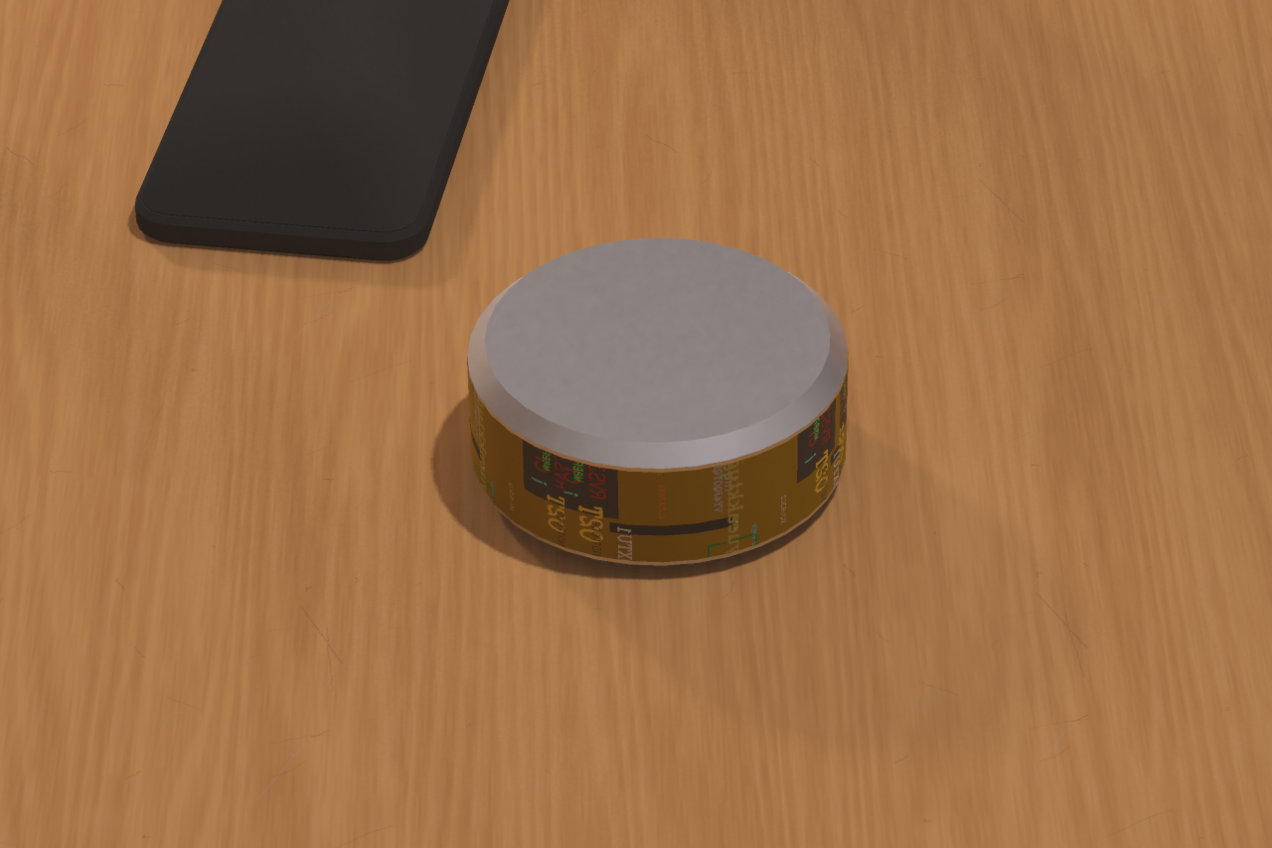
> Is it the surface at 1137,19 or the can at 658,402 that's closer to the camera?
The can at 658,402.
> Is it the surface at 276,178 or the surface at 1149,714 that's closer to the camera?
The surface at 1149,714.
> Is it the surface at 1097,82 or the surface at 295,757 that's closer to the camera?
The surface at 295,757.
> distance from camera to the surface at 606,296?
100.7 cm.
